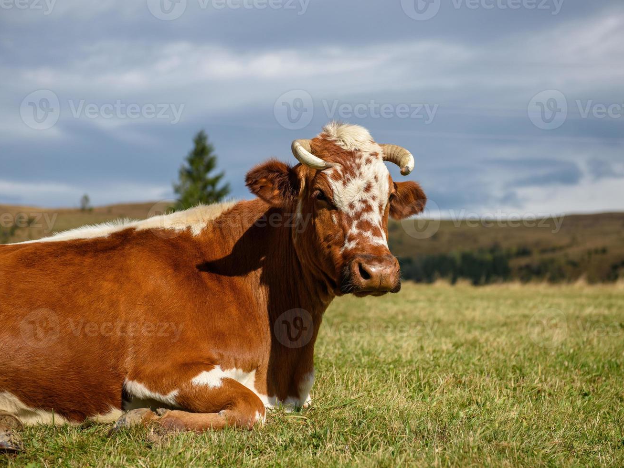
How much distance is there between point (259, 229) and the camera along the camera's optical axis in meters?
5.66

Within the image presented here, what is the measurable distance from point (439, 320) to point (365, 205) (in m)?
7.59

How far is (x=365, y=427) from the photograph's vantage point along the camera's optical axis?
14.4 ft

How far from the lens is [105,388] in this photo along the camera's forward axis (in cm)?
464

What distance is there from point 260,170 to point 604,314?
35.9 ft

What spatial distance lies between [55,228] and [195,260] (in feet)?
157

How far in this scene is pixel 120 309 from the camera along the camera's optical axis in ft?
16.0

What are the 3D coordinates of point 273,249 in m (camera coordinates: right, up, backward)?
(-0.39, -0.15, -5.57)

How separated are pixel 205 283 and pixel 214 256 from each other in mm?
359

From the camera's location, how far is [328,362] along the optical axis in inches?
279

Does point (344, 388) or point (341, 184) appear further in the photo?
point (344, 388)

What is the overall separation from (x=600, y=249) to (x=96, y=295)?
248 feet

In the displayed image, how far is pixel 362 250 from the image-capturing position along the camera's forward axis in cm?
457

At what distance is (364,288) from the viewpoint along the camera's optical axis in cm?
433

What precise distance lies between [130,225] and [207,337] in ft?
5.42

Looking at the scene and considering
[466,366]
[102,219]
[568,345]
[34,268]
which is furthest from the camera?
[102,219]

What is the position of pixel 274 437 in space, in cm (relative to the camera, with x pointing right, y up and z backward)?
(-29, -154, -417)

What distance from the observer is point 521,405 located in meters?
5.35

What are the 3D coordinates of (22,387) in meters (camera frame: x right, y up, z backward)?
(-2.43, -1.29, -4.67)

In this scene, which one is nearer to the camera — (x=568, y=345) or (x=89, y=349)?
(x=89, y=349)

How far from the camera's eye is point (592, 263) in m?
65.1

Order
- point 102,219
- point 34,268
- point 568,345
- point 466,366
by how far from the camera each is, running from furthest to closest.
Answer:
point 102,219
point 568,345
point 466,366
point 34,268

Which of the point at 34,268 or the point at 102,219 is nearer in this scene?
the point at 34,268
